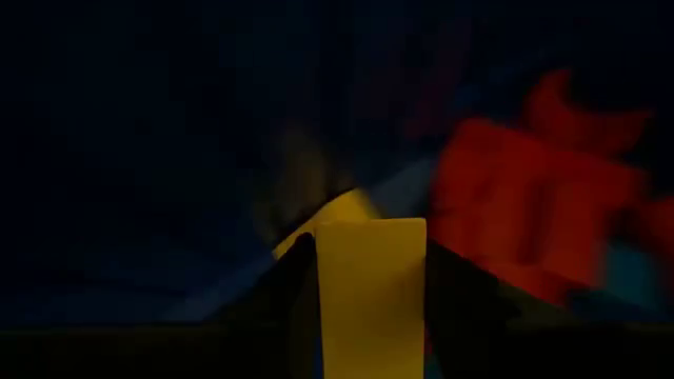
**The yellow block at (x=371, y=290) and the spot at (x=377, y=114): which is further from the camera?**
the spot at (x=377, y=114)

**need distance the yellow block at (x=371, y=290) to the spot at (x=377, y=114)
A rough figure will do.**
around 0.07 metres

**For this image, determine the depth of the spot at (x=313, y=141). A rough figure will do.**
around 0.12 metres

